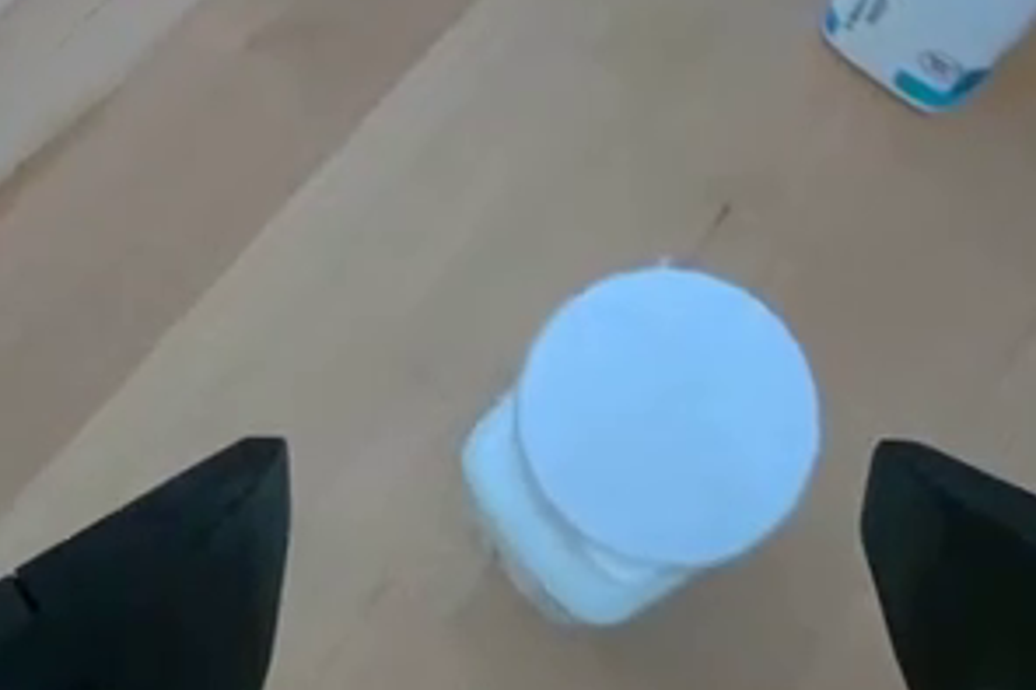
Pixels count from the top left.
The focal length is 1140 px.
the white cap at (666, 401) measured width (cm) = 4
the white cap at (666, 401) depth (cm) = 15
